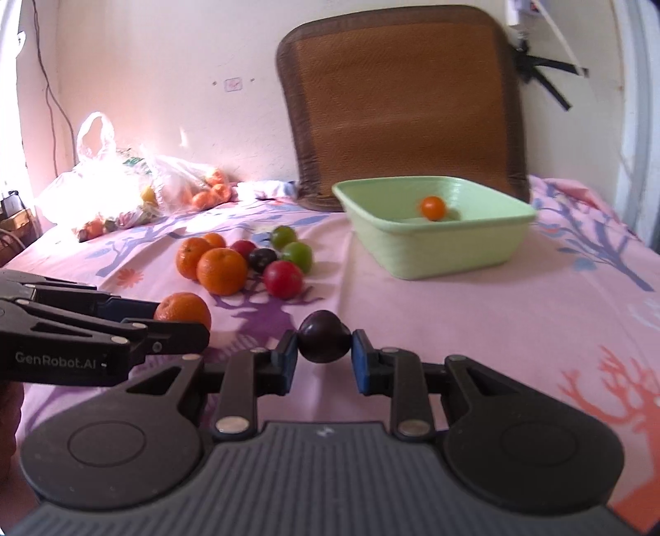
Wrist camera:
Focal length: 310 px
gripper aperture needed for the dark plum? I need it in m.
0.023 m
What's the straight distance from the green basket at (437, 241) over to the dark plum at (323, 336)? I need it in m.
0.128 m
